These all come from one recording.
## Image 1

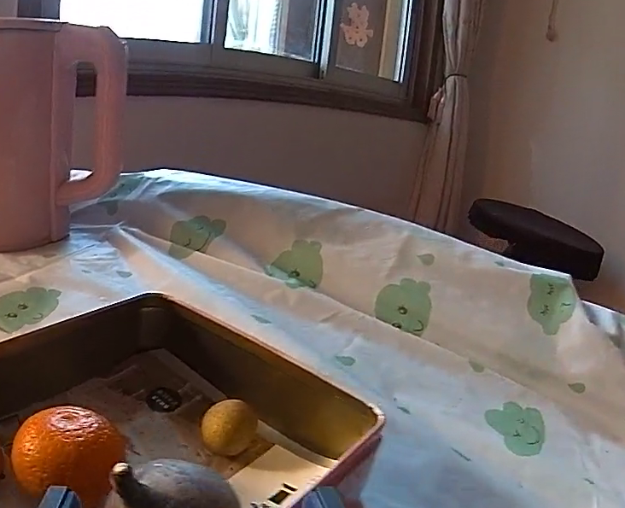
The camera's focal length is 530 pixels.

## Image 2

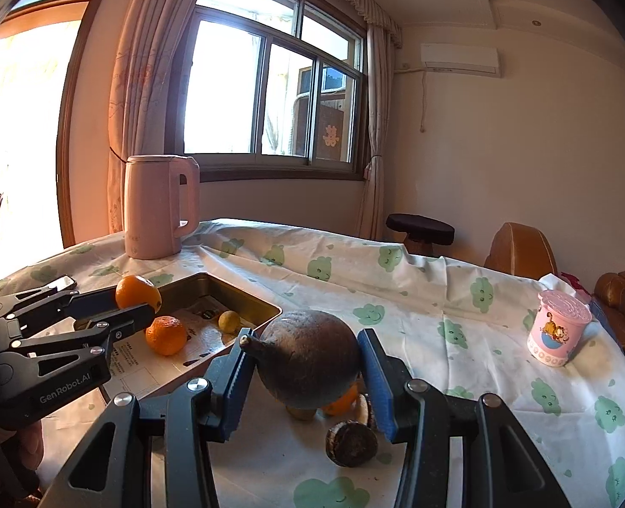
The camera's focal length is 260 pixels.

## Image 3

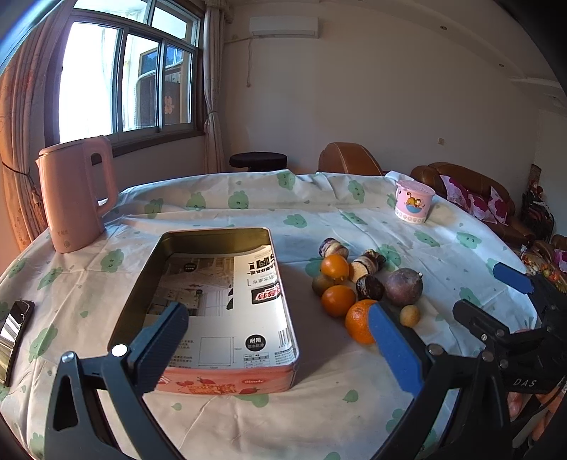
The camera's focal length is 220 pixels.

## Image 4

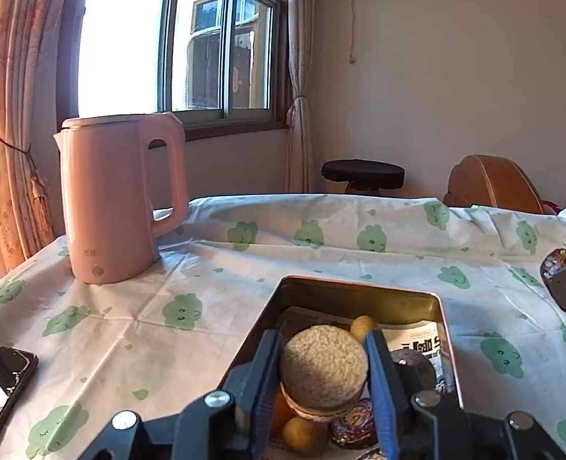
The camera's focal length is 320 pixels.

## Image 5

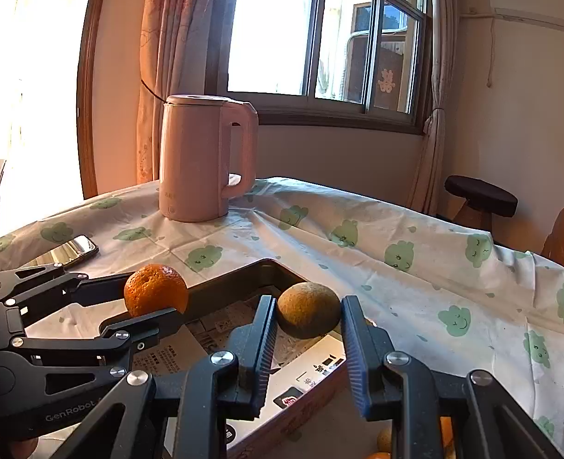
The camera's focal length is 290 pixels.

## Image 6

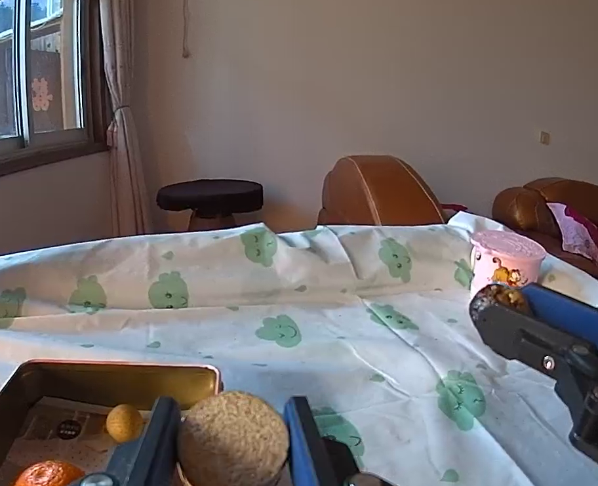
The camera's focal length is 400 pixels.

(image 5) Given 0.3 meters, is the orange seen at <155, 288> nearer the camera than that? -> yep
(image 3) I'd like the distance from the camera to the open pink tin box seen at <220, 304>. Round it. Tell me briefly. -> Close to 0.22 meters.
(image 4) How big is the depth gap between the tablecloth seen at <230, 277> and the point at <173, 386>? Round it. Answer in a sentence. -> The tablecloth seen at <230, 277> is farther by 0.16 meters.
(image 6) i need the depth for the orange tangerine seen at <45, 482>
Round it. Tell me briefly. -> Maybe 0.14 meters.
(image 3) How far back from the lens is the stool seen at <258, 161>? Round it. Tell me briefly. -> About 1.98 meters.
